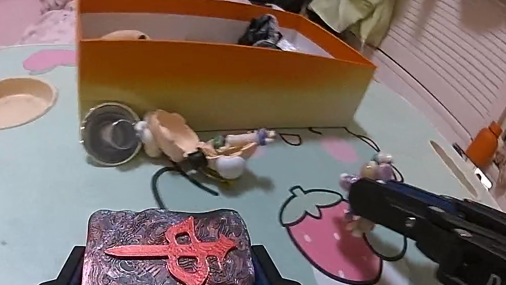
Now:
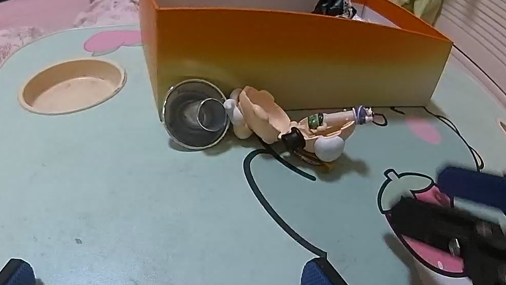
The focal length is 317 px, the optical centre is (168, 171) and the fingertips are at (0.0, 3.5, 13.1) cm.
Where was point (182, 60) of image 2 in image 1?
[102, 85]
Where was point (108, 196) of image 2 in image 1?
[32, 205]
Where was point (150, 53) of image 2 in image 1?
[75, 76]
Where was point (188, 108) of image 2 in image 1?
[104, 128]
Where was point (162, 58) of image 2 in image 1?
[84, 84]
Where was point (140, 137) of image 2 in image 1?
[64, 152]
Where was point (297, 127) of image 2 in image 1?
[202, 147]
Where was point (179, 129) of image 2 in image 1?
[96, 147]
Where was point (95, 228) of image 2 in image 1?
[19, 232]
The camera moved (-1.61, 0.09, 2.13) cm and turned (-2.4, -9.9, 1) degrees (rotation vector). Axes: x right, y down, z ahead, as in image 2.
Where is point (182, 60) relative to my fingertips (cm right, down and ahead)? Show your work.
Same point in image 1: (102, 85)
Lens distortion: too large to triangulate
Depth ≈ 15.4 cm
Right of the camera ≈ 0.7 cm
Down from the camera ≈ -5.6 cm
Offset = (right, down, depth) - fingertips = (0.7, -5.6, 15.4) - (0.0, 3.5, 13.1) = (0.7, -9.1, 2.3) cm
Is that point where the fingertips would close? no
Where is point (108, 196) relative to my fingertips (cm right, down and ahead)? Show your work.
Same point in image 1: (32, 205)
Lens distortion: too large to triangulate
Depth ≈ 14.3 cm
Right of the camera = (x - centre x) · depth / focal length = (108 - 168) · 14.3 / 317 = -2.7 cm
Down from the camera = (y - centre y) · depth / focal length = (196 - 171) · 14.3 / 317 = 1.1 cm
Offset = (right, down, depth) - fingertips = (-2.7, 1.1, 14.3) - (0.0, 3.5, 13.1) = (-2.7, -2.4, 1.2) cm
Is that point where the fingertips would close? no
